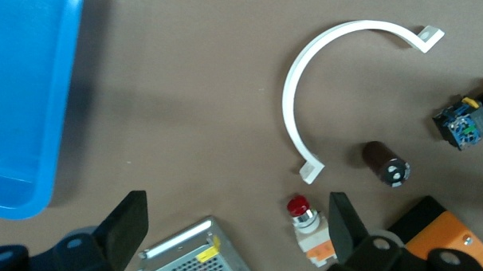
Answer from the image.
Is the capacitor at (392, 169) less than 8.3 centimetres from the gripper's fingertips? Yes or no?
No
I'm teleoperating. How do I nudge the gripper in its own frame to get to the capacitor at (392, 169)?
Right 14.0 centimetres, down 2.3 centimetres and forward 13.0 centimetres
